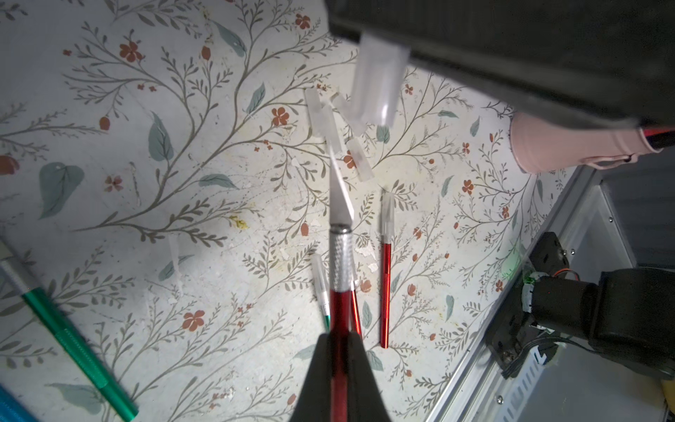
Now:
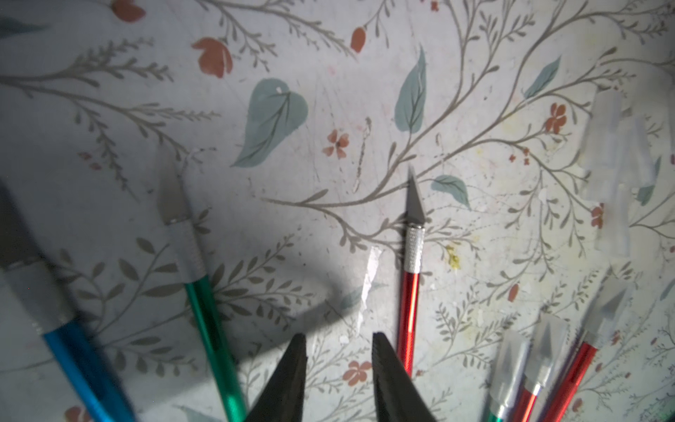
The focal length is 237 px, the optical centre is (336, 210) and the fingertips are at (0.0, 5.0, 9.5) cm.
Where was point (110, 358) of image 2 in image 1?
out of view
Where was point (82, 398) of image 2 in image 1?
out of view
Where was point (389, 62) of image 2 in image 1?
[133, 127]
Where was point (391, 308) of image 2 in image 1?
[203, 269]
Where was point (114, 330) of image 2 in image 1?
out of view
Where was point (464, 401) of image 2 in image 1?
[301, 315]
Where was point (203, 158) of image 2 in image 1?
[16, 221]
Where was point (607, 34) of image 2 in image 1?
[293, 60]
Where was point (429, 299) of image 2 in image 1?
[233, 254]
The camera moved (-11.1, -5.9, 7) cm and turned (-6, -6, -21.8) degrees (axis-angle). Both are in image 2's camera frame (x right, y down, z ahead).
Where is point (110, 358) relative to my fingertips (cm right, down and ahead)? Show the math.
In image 1: out of view, so can't triangulate
Estimated depth: about 8.3 cm
Right of the camera: about -8.0 cm
Down from the camera: about 4.9 cm
From the fingertips = (right, down, depth) - fingertips = (-8.0, 4.9, 8.3) - (0.0, 5.0, 9.5) = (-8.0, -0.1, -1.2) cm
Would closing now pinch that exact spot? no
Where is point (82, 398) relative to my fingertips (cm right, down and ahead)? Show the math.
In image 1: out of view, so can't triangulate
Estimated depth: about 7.8 cm
Right of the camera: about -8.4 cm
Down from the camera: about 5.8 cm
From the fingertips = (right, down, depth) - fingertips = (-8.4, 5.8, 7.8) - (0.0, 5.0, 9.5) = (-8.4, 0.8, -1.7) cm
Would closing now pinch that exact spot? no
